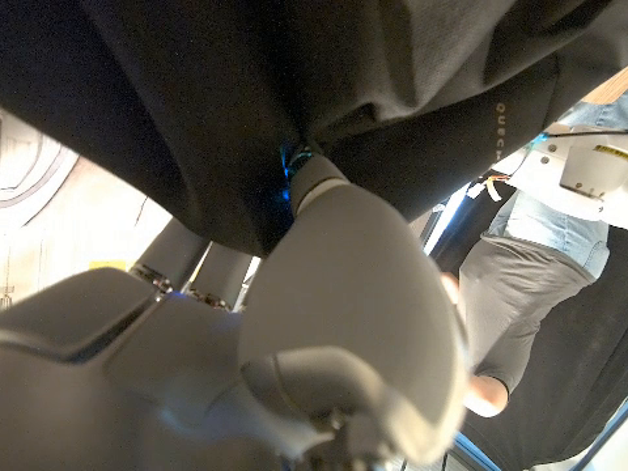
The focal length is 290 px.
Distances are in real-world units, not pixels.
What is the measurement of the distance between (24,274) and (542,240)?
1457 mm

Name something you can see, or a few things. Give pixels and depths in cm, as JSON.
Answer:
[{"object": "person", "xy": [537, 263], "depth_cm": 110.8}]

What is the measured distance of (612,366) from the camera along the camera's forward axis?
1.640m

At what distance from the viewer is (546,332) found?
177.6 cm

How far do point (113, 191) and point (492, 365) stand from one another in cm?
149.3

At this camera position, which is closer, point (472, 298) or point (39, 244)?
point (39, 244)

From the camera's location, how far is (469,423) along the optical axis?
6.454ft

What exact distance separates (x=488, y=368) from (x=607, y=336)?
0.889 meters

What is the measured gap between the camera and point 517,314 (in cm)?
118.1

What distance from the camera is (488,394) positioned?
1215 mm

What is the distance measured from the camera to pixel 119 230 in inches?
23.77

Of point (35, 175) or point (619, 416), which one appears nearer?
point (35, 175)

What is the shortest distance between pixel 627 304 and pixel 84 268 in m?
2.355

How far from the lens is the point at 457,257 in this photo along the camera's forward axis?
2060mm

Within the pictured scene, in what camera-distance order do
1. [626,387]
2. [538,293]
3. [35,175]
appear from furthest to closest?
[626,387] → [538,293] → [35,175]

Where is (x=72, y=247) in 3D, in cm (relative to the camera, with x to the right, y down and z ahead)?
(-47.8, 2.3, 54.1)

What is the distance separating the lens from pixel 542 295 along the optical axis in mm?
1130

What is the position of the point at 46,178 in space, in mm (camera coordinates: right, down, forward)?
(-414, -81, 422)
